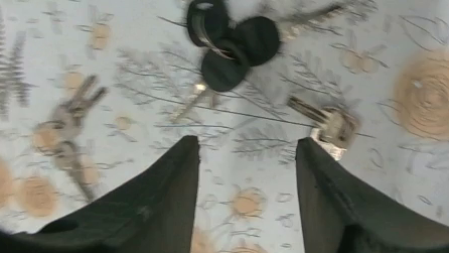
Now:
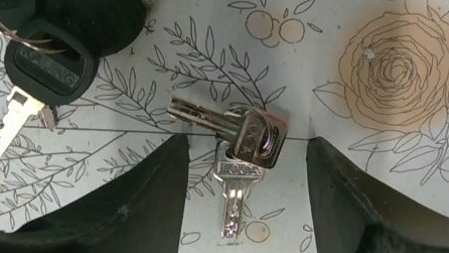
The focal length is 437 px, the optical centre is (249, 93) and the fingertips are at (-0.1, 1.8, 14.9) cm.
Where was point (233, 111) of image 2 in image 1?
[327, 110]
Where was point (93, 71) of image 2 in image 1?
[247, 73]
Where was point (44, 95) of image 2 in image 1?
[216, 86]
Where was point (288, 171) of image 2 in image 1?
[356, 157]
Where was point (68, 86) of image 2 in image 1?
[232, 82]
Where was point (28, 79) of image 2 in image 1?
[211, 74]
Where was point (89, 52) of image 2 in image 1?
[247, 62]
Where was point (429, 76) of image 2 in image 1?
out of view
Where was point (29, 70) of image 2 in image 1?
[213, 69]
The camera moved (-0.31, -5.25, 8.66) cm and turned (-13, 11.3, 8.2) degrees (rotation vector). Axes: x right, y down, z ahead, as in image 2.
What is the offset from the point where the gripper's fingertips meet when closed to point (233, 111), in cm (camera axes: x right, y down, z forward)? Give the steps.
Same point in image 1: (327, 110)
Lens distortion: small
Without the rotation = (327, 110) rotated by (13, -11.3, -8.2) degrees = (235, 5)
Shift in y = 5 - 111 = -106 px
Pixels from centre = 5 - 93 = -88 px
Depth = (focal length · move down - pixels from centre · move ahead) / shift = (437 · (-5.25) - (-88) · 8.66) / (-106) = (-2294.25 - (-762.08)) / (-106) = -1532.17 / (-106) = 14.5 cm
Right of the camera = (x - centre x) · depth / focal length = (233 - 249) · 14.5 / 437 = -0.5 cm
Down from the camera = (y - centre y) · depth / focal length = (111 - 93) · 14.5 / 437 = 0.6 cm
Offset = (right, down, depth) - fingertips = (-0.5, 0.6, 14.5) - (-0.1, 1.8, 14.9) = (-0.4, -1.2, -0.4) cm
Would closing now pinch that exact spot? maybe
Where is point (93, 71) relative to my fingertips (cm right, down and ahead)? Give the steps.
Same point in image 1: (247, 73)
Lens distortion: small
Without the rotation = (247, 73) rotated by (13, -11.3, -8.2) degrees = (147, -24)
Shift in y = -24 - 71 = -95 px
Pixels from centre = -24 - 93 = -117 px
Depth = (focal length · move down - pixels from centre · move ahead) / shift = (437 · (-5.25) - (-117) · 8.66) / (-95) = (-2294.25 - (-1013.22)) / (-95) = -1281.03 / (-95) = 13.5 cm
Right of the camera = (x - centre x) · depth / focal length = (93 - 249) · 13.5 / 437 = -4.8 cm
Down from the camera = (y - centre y) · depth / focal length = (71 - 93) · 13.5 / 437 = -0.7 cm
Offset = (right, down, depth) - fingertips = (-4.8, -0.7, 13.5) - (-0.1, 1.8, 14.9) = (-4.7, -2.5, -1.4) cm
Would closing now pinch that exact spot? no
